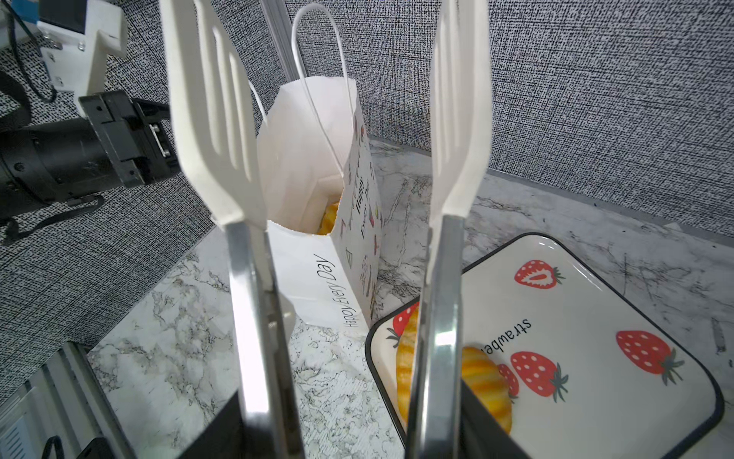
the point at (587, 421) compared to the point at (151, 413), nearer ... The point at (587, 421).
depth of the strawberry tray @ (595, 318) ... 0.359 meters.
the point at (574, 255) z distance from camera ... 0.416 meters.
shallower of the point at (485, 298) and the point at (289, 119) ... The point at (289, 119).
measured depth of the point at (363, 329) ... 0.386 meters.
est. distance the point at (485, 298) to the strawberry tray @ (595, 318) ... 0.140 meters.
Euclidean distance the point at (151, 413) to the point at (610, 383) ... 0.646 meters.
